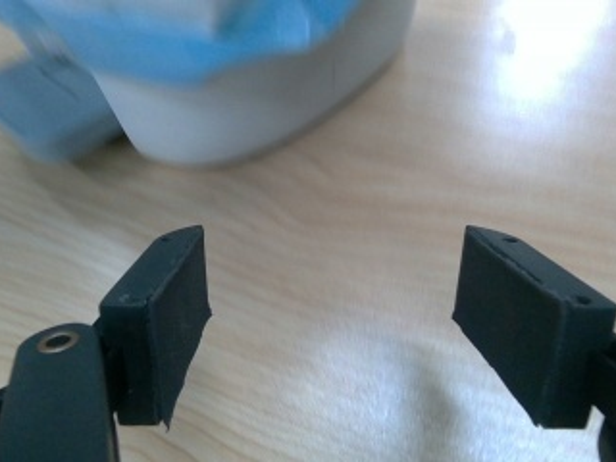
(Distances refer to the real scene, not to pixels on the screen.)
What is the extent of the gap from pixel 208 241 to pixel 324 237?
43 mm

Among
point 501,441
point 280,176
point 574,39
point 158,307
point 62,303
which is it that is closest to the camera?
point 158,307

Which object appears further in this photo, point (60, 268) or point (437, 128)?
point (437, 128)

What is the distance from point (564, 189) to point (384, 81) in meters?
0.10

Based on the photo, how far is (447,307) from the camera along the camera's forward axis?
13.6 centimetres

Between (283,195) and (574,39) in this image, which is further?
(574,39)

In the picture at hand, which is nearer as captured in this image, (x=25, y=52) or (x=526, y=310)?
(x=526, y=310)

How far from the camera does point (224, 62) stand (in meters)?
0.12

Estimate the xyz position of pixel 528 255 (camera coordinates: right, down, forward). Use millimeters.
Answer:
(43, 5, 82)

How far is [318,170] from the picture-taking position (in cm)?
17.4

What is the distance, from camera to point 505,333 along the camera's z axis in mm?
80

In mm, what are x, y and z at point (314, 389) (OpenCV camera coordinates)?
(2, 46, 121)

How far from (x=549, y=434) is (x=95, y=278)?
0.488ft

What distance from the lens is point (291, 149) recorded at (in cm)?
18.2

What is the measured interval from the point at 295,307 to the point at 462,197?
7.8cm

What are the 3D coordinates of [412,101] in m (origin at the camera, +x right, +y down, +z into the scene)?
(0.049, -0.061, 0.199)

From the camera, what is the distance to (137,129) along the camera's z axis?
15.8 centimetres

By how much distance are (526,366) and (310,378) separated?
0.212 ft

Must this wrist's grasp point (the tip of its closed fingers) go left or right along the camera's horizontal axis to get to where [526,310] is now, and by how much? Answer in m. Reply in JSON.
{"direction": "right", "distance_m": 0.033}

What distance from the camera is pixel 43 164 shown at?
18.3 centimetres

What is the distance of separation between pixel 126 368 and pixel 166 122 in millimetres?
106

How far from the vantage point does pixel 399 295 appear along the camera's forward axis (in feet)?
0.46

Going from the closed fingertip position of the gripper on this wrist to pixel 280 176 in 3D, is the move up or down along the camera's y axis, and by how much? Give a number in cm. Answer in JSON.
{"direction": "up", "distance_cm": 2.9}

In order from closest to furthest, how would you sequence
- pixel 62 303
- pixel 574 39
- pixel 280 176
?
pixel 62 303, pixel 280 176, pixel 574 39

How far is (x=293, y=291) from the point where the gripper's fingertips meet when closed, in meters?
0.03

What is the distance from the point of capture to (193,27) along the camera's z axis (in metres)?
0.11

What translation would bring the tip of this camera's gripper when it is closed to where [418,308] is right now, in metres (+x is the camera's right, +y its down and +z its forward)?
(0.030, 0.019, 0.023)
